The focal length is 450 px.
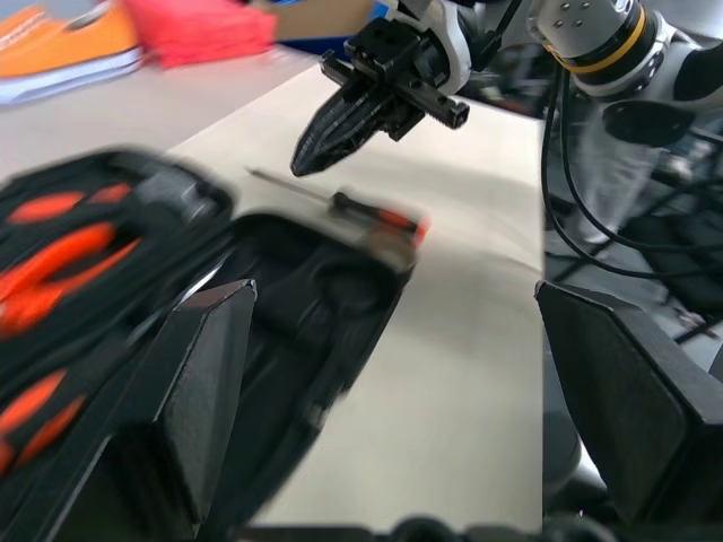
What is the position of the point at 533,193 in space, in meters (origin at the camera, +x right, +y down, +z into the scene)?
(0.198, -0.091, 0.505)

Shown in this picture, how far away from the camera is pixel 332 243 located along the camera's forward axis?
0.330 metres

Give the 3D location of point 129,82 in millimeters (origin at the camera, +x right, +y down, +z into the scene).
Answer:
(-277, -230, 529)

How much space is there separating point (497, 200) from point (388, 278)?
0.219 meters

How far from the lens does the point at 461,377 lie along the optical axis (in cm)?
27.8

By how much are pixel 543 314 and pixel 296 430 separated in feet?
0.503

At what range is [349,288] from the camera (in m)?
0.306

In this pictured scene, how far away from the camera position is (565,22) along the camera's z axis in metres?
0.289

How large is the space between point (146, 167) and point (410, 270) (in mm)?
226

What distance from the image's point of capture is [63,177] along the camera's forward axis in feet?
1.037

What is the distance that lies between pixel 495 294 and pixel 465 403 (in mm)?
115

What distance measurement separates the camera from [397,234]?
0.382 m

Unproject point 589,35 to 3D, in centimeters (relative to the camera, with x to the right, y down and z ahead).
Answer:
(15.3, -15.9, 29.1)

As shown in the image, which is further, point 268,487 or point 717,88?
point 717,88

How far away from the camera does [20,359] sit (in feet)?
0.681

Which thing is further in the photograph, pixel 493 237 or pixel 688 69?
pixel 493 237

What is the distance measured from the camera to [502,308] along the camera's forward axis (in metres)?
0.339

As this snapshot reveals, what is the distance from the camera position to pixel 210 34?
1.982 ft

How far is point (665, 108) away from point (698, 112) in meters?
0.021

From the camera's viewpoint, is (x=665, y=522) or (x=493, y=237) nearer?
(x=665, y=522)

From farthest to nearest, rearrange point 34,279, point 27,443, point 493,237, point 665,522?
point 493,237
point 34,279
point 27,443
point 665,522

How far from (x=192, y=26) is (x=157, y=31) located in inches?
2.01

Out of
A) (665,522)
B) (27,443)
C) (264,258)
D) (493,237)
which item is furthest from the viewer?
(493,237)
